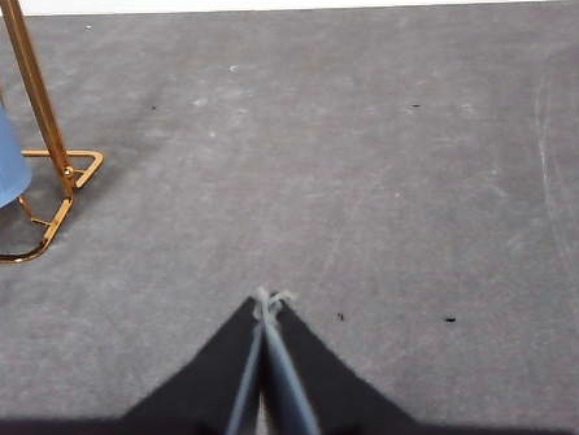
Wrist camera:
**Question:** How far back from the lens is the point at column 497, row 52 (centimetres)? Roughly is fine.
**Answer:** Close to 57 centimetres.

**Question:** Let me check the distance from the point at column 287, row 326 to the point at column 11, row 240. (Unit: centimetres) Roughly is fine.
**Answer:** Approximately 29 centimetres.

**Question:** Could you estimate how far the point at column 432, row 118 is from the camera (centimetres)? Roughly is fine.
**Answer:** Estimated at 46 centimetres.

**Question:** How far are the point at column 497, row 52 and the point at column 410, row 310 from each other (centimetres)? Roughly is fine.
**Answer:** They're about 37 centimetres apart.

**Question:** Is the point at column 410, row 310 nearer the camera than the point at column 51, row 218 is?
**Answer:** yes

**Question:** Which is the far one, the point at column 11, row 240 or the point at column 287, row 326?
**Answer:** The more distant is the point at column 11, row 240.

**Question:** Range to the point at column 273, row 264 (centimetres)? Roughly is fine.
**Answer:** The point at column 273, row 264 sits about 33 centimetres away.

